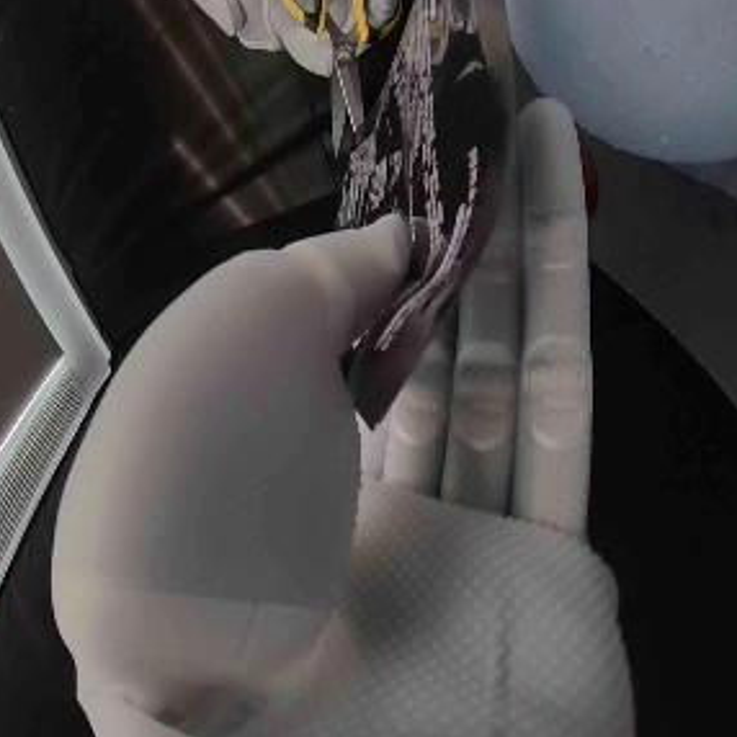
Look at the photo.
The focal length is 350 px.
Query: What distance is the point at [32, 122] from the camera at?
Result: Depth: 79.1cm.
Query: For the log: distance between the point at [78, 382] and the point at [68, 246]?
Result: Around 47.1cm.
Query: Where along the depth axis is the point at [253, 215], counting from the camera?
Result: Looks like 119.6cm.
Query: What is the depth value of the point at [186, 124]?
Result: Approximately 99.2cm.
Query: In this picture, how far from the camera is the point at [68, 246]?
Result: The depth is 106.4cm.
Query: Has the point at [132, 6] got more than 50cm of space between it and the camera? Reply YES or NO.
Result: YES
